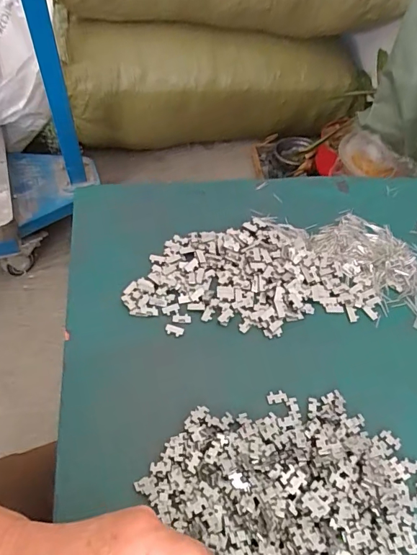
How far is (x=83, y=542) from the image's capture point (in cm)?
23.7

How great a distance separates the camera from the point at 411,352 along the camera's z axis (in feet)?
1.37

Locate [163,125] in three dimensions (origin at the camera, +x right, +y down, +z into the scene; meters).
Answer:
(-0.162, -0.537, 1.526)

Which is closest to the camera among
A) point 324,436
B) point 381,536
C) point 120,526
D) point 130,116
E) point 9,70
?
point 120,526

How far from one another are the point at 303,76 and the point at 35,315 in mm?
1143

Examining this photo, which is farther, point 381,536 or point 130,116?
point 130,116

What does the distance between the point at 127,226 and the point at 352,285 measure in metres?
0.25

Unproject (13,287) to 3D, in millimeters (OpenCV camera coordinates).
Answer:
(-577, 30, 1244)

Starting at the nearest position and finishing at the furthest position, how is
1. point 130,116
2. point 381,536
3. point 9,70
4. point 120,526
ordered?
point 120,526
point 381,536
point 9,70
point 130,116

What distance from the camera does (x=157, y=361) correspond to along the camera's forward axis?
396 mm

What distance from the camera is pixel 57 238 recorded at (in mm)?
1266

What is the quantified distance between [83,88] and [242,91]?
0.52 meters

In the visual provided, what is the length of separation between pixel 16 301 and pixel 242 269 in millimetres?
960

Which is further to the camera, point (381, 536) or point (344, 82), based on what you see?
point (344, 82)

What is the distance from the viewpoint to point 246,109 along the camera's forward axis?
150.6 cm

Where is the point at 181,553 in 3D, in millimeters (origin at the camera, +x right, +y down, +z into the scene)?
(-16, 162, 245)

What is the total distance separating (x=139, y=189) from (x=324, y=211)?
22.2cm

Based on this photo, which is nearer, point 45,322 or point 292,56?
point 45,322

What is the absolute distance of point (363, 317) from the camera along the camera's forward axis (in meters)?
0.44

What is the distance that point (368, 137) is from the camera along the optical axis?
109.0 centimetres

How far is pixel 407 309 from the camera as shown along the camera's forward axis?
0.45m

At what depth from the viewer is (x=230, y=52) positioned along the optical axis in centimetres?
136.6

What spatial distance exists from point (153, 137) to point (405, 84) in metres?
0.88
